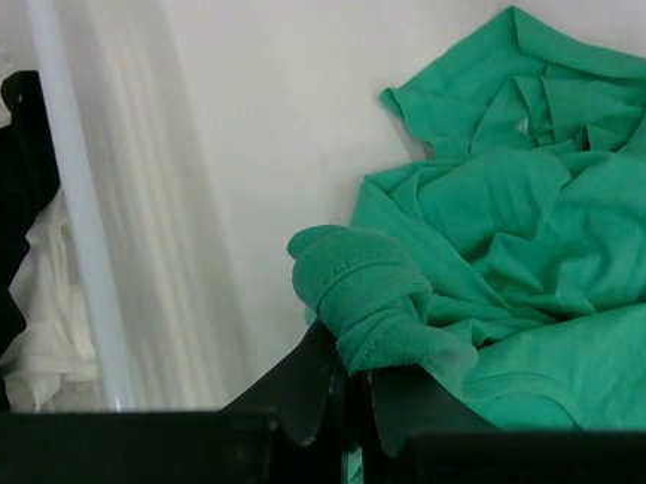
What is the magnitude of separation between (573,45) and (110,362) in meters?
0.359

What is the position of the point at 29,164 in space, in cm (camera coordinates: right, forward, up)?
(-16.1, 32.3, 4.2)

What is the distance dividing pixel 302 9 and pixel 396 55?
0.244 feet

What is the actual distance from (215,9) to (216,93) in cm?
6.3

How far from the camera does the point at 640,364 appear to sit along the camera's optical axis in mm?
326

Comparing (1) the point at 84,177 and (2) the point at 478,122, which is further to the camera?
(2) the point at 478,122

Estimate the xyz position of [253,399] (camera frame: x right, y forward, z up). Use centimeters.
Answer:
(-1.0, 8.6, -2.3)

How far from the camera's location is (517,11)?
1.331 feet

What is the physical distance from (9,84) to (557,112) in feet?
1.121

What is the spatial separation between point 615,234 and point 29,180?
335mm

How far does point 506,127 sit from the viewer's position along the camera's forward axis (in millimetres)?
392

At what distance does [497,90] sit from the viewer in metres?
0.402

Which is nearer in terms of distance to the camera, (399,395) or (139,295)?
(399,395)

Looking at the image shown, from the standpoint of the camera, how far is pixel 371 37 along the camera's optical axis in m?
0.411

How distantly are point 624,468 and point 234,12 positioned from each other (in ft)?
1.388

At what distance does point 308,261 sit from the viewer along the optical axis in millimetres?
123

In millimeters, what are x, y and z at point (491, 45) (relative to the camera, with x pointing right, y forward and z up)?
(120, 407, 140)

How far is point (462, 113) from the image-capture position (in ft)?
1.294

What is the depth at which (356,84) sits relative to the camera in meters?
0.403

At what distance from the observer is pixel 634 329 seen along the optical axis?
32.6cm

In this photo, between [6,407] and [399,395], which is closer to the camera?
[399,395]

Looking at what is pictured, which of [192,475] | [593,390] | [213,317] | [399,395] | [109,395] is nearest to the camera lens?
[192,475]

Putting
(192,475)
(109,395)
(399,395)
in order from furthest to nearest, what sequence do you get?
(109,395) > (399,395) > (192,475)
